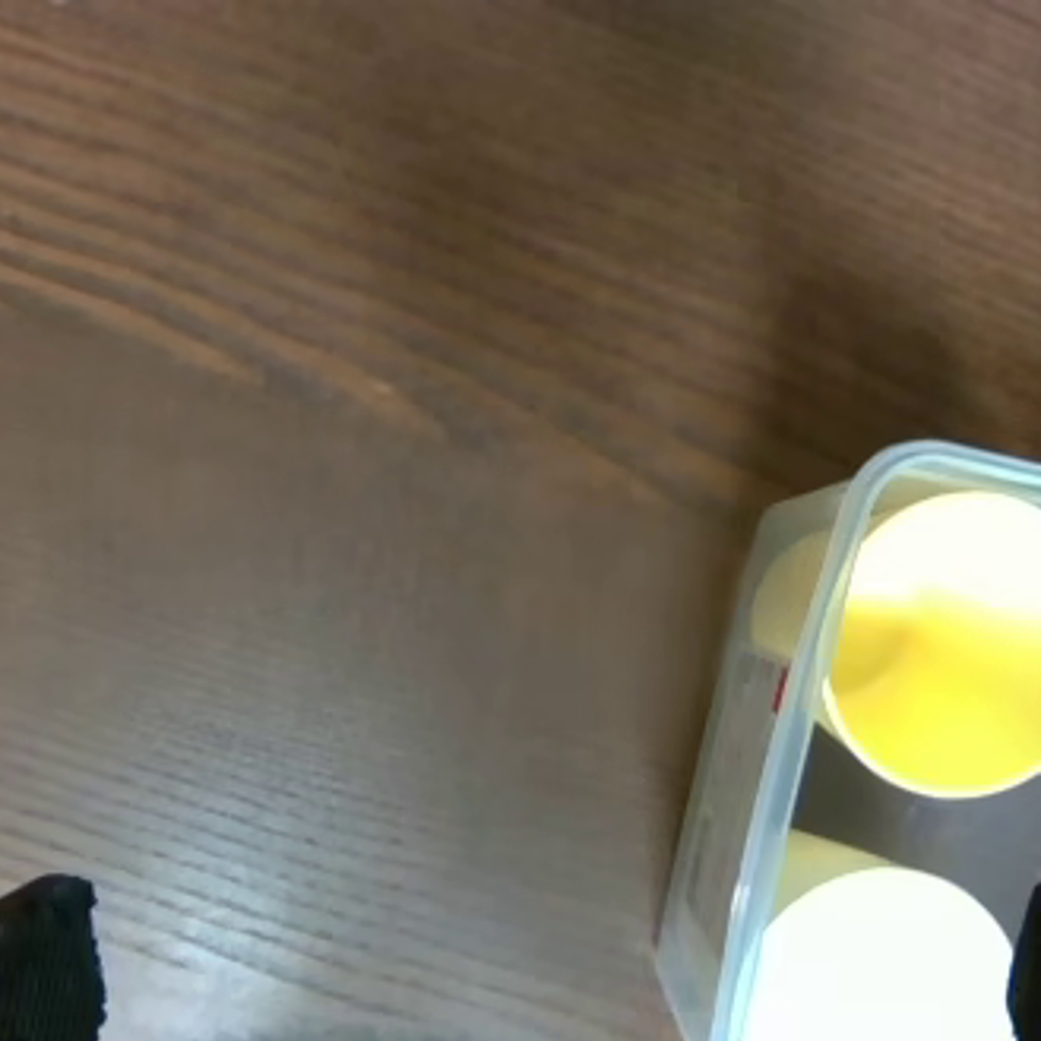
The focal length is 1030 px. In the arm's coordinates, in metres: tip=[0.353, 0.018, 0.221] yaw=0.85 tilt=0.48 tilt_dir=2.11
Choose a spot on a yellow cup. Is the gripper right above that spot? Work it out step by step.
Yellow cup: pixel (972, 634)
Where the gripper would land: (425, 674)
Gap right in the image ≈ 0.158 m
Gap up in the image ≈ 0.016 m
Image right, in the arm's axes = (cos(yaw), sin(yaw)) = (cos(0.85), sin(0.85)) = (0.660, 0.751)
Image up, in the arm's axes = (-sin(yaw), cos(yaw)) = (-0.751, 0.660)
Move = gap right * image right + gap up * image up = 0.158 * (0.660, 0.751) + 0.016 * (-0.751, 0.660) = (0.092, 0.129) m
New position = tip + move = (0.353, 0.018) + (0.092, 0.129) = (0.445, 0.147) m
Distance to move = sqrt(0.092^2 + 0.129^2) = 0.158 m
Lined up (within 0.02 m)? 0.158 >= 0.02, so no
